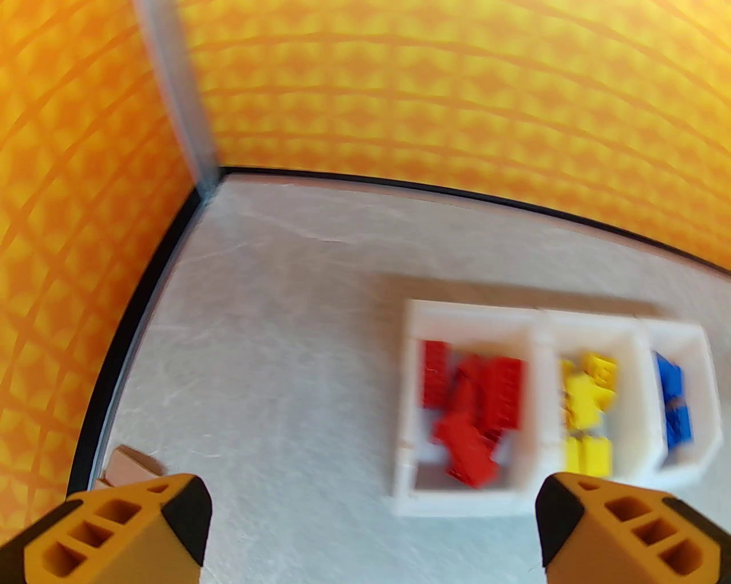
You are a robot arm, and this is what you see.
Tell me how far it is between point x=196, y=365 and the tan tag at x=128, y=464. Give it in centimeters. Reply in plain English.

The real-world distance between point x=196, y=365 and the tan tag at x=128, y=464 is approximately 13.7 centimeters.

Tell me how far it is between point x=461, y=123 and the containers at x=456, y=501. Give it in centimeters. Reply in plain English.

The real-world distance between point x=461, y=123 and the containers at x=456, y=501 is approximately 41.6 centimeters.

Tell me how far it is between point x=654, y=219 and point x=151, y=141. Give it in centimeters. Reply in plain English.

The real-world distance between point x=654, y=219 and point x=151, y=141 is approximately 74.2 centimeters.

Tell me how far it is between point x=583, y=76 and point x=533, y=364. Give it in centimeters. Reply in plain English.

The real-world distance between point x=583, y=76 and point x=533, y=364 is approximately 33.3 centimeters.

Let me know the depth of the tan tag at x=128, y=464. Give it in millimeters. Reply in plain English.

In this image, the depth of the tan tag at x=128, y=464 is roughly 310 millimeters.

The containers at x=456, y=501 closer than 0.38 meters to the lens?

yes

